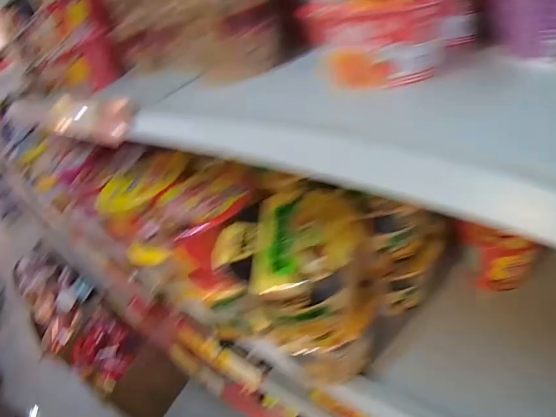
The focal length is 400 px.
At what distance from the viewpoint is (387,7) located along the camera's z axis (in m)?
0.304

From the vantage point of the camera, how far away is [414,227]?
47.8 cm

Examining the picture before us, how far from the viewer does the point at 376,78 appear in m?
0.358

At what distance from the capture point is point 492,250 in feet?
1.671

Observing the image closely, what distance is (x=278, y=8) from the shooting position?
444 mm

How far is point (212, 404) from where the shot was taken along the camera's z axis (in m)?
1.506

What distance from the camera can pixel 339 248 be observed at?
0.369 metres

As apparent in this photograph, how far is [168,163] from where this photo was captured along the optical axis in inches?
25.49

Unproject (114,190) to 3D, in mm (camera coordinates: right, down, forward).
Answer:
(-266, -36, 614)

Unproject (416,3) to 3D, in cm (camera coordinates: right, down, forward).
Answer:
(10.7, -18.1, 30.2)

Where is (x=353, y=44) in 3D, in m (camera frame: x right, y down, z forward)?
(0.059, -0.144, 0.326)

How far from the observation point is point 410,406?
1.429ft
